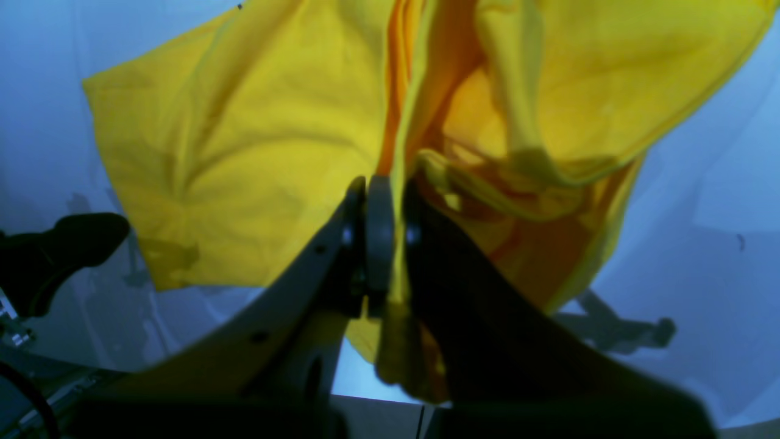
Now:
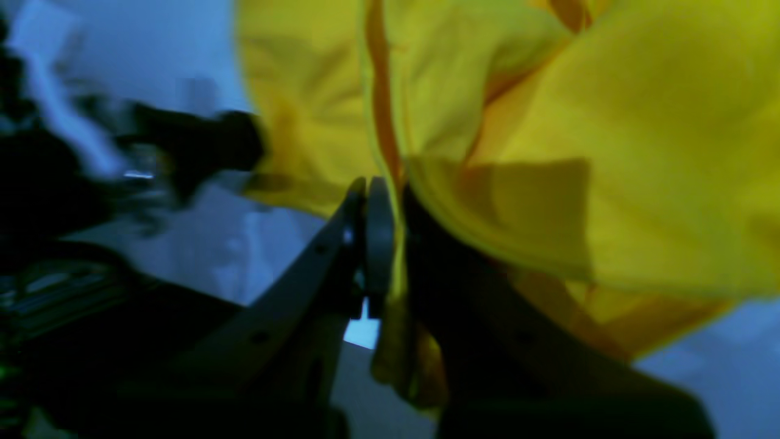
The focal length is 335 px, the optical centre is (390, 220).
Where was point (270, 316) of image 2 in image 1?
on the gripper
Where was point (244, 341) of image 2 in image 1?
on the gripper
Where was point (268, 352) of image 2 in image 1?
on the gripper
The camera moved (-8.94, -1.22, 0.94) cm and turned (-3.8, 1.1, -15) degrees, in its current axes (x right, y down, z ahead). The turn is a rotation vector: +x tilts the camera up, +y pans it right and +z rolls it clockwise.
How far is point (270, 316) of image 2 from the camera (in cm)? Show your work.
In image 1: it moves with the camera, so can't triangulate
Estimated depth ≈ 6.3 cm
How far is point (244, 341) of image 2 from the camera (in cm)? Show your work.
In image 1: it moves with the camera, so can't triangulate
Estimated depth ≈ 5.7 cm
